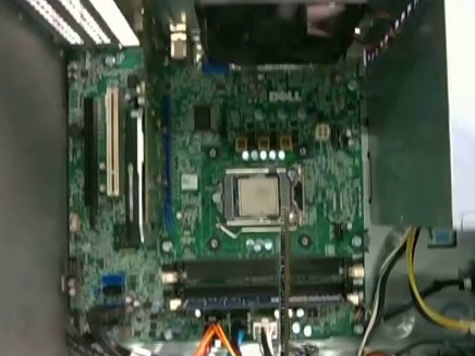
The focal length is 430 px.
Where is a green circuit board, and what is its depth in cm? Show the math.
Pixel: (243, 132)
Edge pixels: (69, 194), (362, 194)
Span in the image = 362 - 69 = 293 px
Real span ~ 24.4 cm
Distance from the camera = focal length * real span / span in the image = 430 * 24.4 / 293 = 35.8 cm
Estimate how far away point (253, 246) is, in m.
0.355
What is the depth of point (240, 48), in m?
0.287
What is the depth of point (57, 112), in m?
0.346
